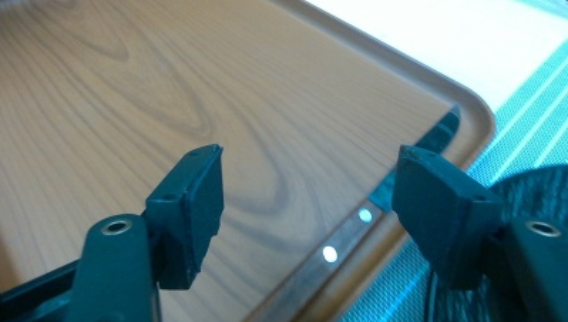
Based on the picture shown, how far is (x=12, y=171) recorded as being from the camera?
17.0cm

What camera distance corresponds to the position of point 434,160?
9.1 centimetres

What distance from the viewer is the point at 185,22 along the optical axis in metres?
0.26

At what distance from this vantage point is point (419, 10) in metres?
0.29

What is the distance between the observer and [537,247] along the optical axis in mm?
61

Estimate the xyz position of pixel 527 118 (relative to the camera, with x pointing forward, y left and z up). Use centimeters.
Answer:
(20.6, -16.4, 2.8)

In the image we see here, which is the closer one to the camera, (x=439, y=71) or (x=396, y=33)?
(x=439, y=71)

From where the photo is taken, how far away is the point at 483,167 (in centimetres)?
18.2

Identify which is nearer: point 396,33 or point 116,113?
point 116,113

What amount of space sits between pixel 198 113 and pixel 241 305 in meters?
0.12

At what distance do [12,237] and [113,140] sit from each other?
6.8 centimetres

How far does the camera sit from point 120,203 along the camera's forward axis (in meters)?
0.16

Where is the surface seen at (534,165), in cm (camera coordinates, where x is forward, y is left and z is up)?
(18.3, -15.0, -0.3)

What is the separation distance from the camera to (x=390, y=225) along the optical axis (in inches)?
6.04

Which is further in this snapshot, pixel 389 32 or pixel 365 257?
pixel 389 32

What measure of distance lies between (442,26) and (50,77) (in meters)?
0.32

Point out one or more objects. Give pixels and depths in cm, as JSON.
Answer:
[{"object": "wooden tray", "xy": [160, 80], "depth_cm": 21.7}, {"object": "knife", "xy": [353, 235], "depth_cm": 14.2}]

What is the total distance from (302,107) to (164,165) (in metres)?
0.09
